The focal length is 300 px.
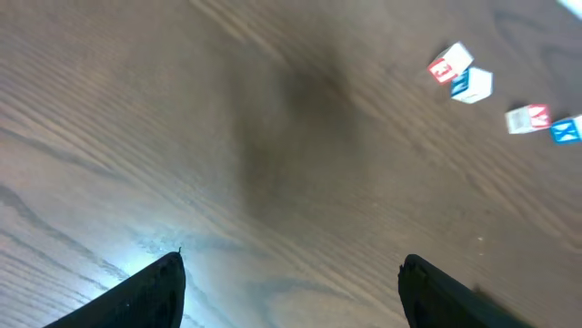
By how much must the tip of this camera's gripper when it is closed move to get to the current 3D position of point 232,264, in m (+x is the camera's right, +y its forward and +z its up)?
(-0.057, 0.185, -0.061)

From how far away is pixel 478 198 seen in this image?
1.178 ft

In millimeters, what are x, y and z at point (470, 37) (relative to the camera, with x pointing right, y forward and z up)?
(238, 391, 169)

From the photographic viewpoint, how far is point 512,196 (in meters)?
0.372

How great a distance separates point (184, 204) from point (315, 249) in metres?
0.136

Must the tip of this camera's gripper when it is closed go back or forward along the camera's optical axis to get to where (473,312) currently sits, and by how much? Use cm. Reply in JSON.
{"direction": "back", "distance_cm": 3.5}

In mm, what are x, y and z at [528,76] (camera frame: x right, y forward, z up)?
(328, 407, 122)

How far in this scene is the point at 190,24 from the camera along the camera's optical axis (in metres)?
0.304

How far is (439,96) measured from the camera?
36.6cm

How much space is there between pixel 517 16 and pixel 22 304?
65.6 cm

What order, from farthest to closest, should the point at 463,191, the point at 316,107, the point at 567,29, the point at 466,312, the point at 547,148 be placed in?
the point at 567,29 → the point at 547,148 → the point at 463,191 → the point at 316,107 → the point at 466,312

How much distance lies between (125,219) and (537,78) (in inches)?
21.38

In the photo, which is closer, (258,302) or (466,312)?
(466,312)

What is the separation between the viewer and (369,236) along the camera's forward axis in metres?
0.318

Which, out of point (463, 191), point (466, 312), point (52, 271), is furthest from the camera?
point (463, 191)

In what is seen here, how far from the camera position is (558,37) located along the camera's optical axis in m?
0.431

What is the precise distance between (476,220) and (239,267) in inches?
11.22

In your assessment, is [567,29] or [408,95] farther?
[567,29]

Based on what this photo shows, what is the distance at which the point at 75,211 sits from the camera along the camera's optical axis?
25.5 centimetres

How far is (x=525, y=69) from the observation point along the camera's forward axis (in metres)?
0.407

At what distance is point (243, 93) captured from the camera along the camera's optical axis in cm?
30.7

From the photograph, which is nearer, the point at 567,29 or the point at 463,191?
the point at 463,191

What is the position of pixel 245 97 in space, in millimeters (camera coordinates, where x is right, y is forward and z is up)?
(-50, 307, 69)

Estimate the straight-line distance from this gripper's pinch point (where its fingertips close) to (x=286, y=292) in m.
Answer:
0.214

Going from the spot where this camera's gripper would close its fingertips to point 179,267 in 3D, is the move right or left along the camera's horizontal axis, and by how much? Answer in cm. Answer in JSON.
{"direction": "left", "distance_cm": 3.5}

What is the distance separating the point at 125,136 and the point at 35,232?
10.8 centimetres

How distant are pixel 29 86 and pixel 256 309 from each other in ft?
0.949
